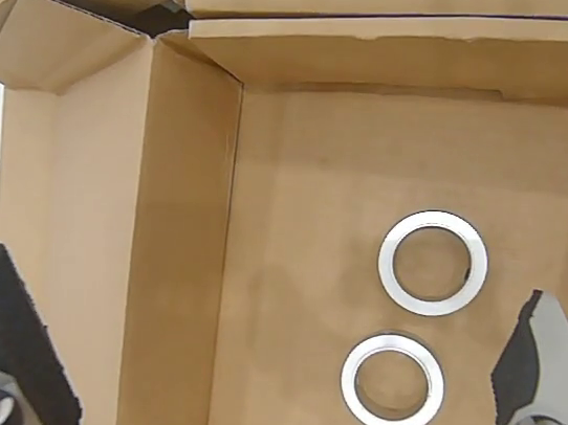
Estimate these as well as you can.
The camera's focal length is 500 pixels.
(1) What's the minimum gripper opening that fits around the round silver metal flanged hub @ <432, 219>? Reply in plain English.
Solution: The round silver metal flanged hub @ <432, 219> measures 4.9 centimetres across.
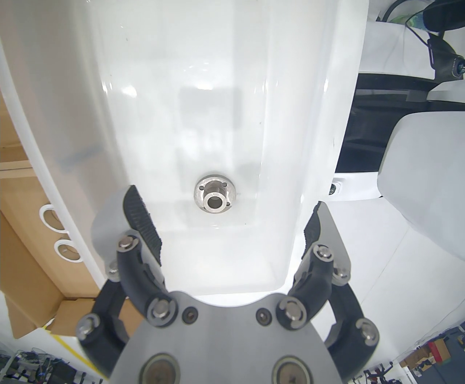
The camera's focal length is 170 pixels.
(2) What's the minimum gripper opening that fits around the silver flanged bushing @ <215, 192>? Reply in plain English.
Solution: The silver flanged bushing @ <215, 192> measures 5.4 centimetres across.
